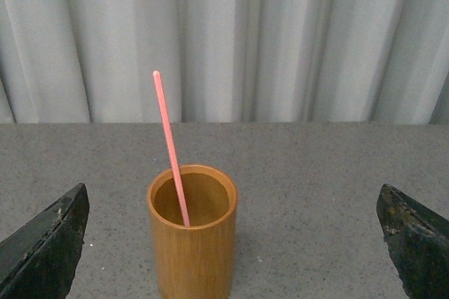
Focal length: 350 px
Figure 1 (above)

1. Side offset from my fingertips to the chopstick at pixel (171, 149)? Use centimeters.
left: 3.3
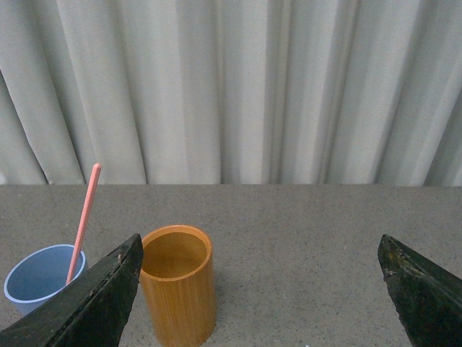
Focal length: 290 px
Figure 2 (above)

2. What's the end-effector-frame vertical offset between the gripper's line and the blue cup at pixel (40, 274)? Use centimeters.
down: 20.5
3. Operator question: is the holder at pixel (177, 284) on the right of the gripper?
No.
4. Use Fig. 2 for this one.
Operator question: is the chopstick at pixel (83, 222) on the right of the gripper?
No.
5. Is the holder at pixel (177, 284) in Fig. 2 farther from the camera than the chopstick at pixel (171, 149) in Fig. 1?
No.
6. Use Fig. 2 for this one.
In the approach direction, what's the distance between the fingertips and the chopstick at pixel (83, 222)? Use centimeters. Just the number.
16.7
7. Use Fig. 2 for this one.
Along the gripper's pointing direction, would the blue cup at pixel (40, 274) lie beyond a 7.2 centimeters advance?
Yes.
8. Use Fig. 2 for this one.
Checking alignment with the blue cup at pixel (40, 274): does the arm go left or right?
left
